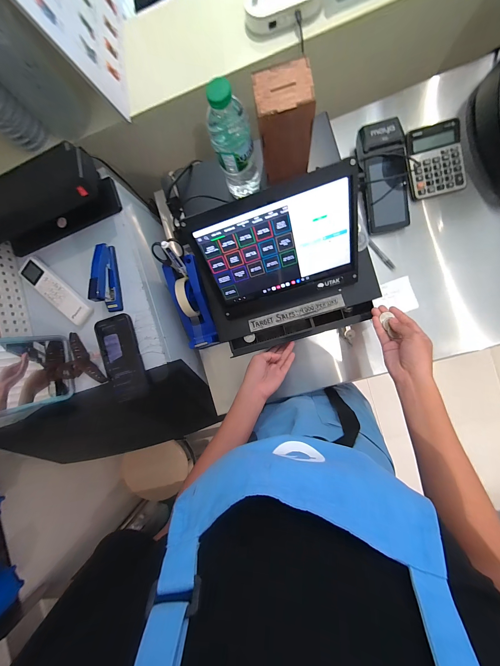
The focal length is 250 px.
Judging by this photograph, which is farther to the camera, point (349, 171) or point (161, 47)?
point (161, 47)

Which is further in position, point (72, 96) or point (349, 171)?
point (72, 96)

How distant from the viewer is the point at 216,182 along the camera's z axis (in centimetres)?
55.9

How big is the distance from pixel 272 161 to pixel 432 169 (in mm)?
381

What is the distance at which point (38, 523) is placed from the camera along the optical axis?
0.851m

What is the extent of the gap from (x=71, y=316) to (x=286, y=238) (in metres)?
0.461

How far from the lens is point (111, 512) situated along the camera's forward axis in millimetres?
1090

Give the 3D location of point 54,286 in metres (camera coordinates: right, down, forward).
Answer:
(-0.409, -0.097, 0.515)

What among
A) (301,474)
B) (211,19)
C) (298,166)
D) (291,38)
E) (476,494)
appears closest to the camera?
(301,474)

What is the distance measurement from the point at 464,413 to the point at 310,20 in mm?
2025

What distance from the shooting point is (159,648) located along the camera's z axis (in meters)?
0.138

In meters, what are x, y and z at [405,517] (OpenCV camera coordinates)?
(0.130, 0.154, 0.205)

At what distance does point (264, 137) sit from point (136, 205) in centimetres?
38.4

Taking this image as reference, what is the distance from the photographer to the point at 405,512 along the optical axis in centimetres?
21.1

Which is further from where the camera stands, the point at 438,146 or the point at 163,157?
the point at 163,157

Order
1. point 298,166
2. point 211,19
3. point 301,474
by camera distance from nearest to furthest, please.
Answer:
1. point 301,474
2. point 298,166
3. point 211,19

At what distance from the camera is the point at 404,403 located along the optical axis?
1.190 feet

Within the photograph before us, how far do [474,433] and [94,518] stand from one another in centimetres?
215.9

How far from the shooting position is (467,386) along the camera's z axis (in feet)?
4.968

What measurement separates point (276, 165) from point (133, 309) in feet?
1.260

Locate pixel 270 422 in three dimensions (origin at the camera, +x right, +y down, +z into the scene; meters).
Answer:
(0.040, 0.174, 0.479)

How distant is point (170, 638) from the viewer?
14.1 cm

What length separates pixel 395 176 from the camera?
0.527 metres
